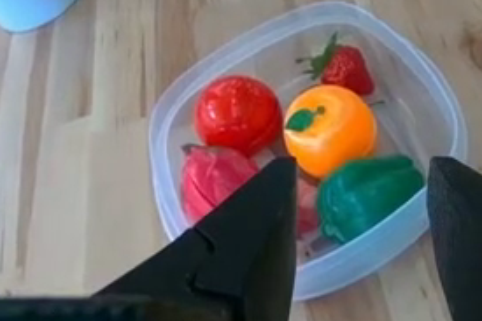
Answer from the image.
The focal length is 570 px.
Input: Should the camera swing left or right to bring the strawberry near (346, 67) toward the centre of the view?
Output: Right.
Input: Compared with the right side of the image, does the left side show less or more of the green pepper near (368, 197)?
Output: Less.
